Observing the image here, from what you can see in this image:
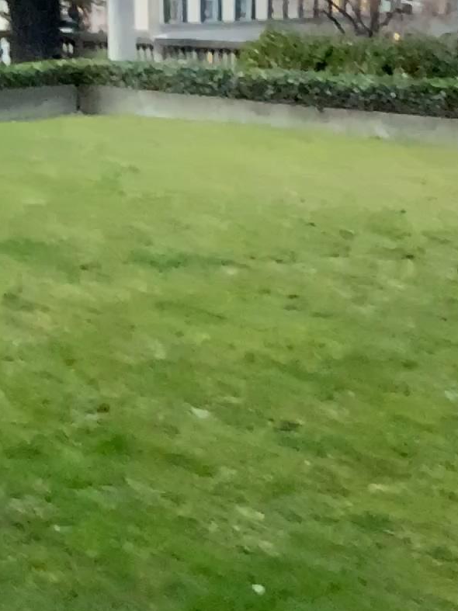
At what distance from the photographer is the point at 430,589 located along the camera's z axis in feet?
10.5

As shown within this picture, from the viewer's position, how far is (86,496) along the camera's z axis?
12.6 feet

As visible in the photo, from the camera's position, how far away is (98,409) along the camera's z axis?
183 inches

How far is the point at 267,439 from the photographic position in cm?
432

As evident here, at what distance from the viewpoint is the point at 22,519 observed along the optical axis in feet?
12.1
